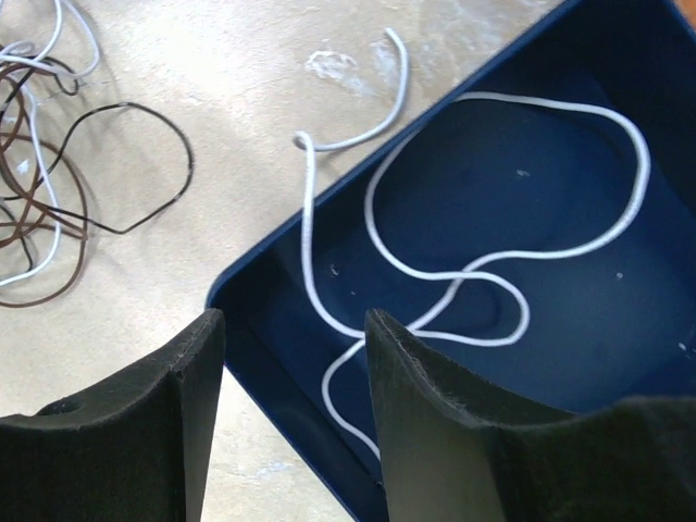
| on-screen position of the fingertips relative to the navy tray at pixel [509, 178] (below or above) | below |
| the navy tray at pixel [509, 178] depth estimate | 20.6 cm |
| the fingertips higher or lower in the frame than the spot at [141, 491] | higher |
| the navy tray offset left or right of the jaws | 9.4 cm right |
